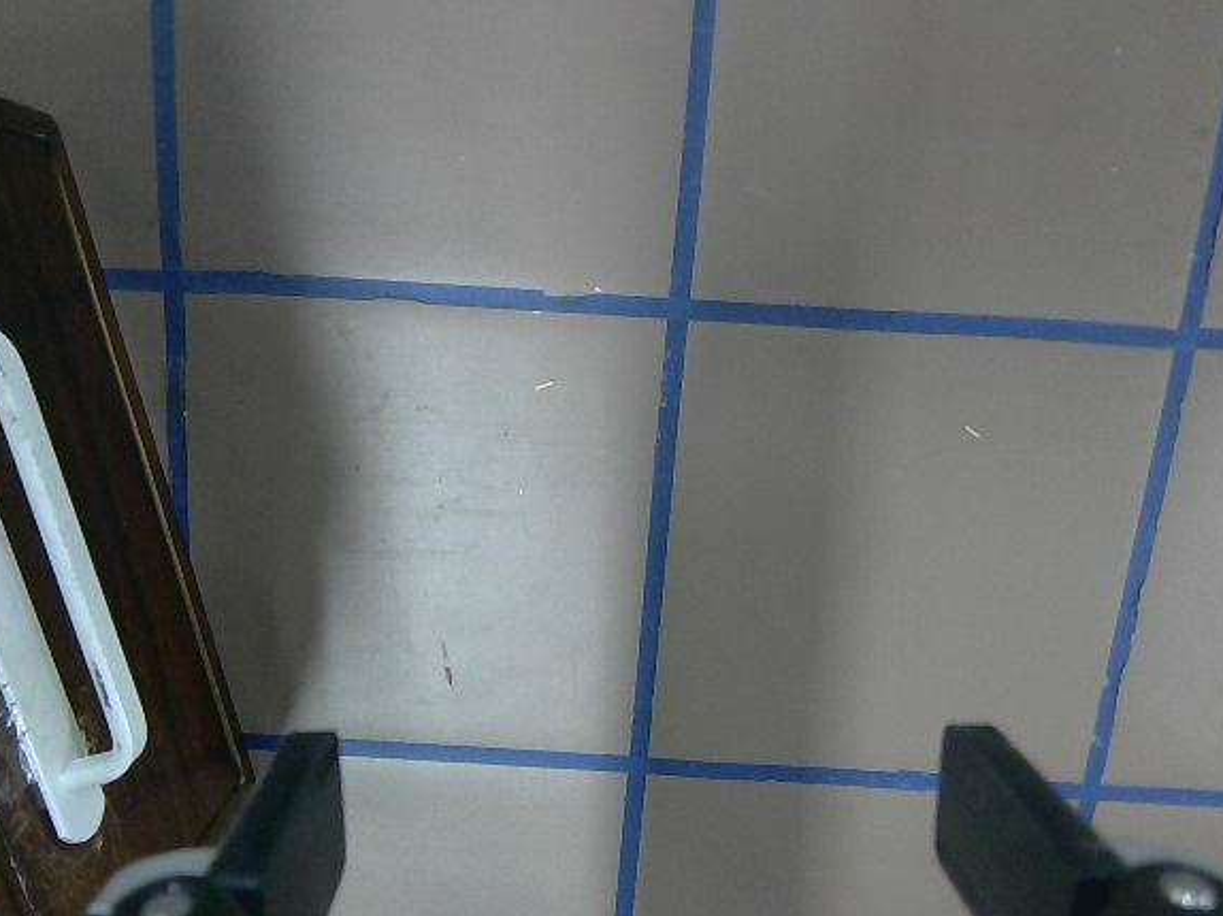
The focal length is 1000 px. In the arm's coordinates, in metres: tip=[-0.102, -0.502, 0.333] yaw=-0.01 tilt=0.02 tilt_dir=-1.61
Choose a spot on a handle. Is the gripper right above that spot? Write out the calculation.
Handle: pixel (69, 776)
Where the gripper would land: (605, 438)
Offset right in the picture ≈ -0.188 m
Offset up in the picture ≈ -0.091 m
Picture right, in the arm's axes = (cos(yaw), sin(yaw)) = (cos(-0.01), sin(-0.01)) = (1.000, -0.010)
Picture up, in the arm's axes = (-sin(yaw), cos(yaw)) = (0.010, 1.000)
Move = offset right × picture right + offset up × picture up = -0.188 × (1.000, -0.010) + (-0.091) × (0.010, 1.000) = (-0.189, -0.089) m
New position = tip + move = (-0.102, -0.502) + (-0.189, -0.089) = (-0.291, -0.591) m
Distance to move = √((-0.189)² + (-0.089)²) = 0.209 m
Lined up (within 0.02 m)? 0.209 ≥ 0.02, so no
